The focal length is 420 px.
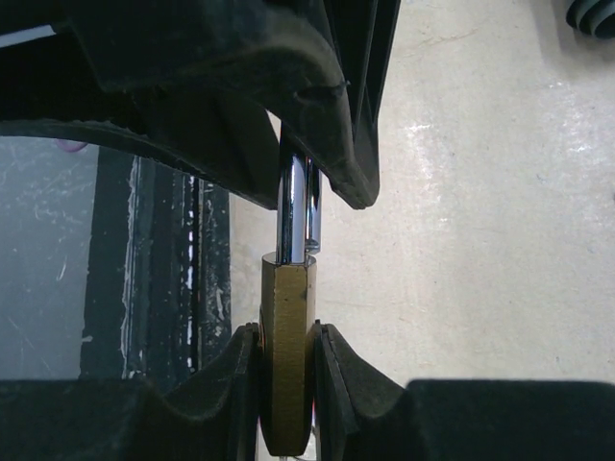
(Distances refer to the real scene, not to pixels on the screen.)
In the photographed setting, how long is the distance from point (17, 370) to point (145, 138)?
15.64 inches

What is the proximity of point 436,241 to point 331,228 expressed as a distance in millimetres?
79

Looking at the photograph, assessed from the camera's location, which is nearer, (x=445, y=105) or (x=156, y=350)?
(x=445, y=105)

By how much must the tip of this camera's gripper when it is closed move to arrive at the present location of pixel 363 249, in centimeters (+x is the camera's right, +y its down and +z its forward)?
(4.9, -2.4, 17.0)

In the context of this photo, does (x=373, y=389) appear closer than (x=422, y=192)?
Yes

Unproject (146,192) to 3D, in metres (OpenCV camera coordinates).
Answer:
(-0.152, -0.036, 0.387)

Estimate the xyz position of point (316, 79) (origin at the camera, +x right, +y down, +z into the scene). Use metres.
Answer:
(0.002, -0.026, 0.072)

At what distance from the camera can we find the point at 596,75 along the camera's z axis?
0.29 meters

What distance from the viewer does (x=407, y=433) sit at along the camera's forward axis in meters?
0.03

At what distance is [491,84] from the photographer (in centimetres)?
31.6

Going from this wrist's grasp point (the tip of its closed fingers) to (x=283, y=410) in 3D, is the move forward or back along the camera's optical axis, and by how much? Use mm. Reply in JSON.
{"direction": "back", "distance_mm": 40}

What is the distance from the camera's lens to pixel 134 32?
0.04 meters

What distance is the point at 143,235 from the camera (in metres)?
0.38

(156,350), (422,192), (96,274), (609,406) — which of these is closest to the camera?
(609,406)

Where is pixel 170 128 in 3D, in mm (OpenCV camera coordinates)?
(-36, -27, 109)

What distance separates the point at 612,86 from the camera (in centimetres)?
28.9

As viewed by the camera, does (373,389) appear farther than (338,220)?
No

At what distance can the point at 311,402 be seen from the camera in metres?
0.11

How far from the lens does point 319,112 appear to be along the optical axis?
8.7 centimetres

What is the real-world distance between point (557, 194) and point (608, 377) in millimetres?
117

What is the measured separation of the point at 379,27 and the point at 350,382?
9.8 cm

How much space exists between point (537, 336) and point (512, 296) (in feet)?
0.09

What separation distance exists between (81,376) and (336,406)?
1.209 ft

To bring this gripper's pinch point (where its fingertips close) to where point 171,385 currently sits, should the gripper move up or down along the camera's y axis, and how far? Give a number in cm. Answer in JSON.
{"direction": "down", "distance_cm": 8.9}

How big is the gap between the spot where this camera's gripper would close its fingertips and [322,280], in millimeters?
174

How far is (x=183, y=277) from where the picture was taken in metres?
0.36

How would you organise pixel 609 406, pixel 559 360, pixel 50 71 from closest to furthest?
pixel 609 406
pixel 50 71
pixel 559 360
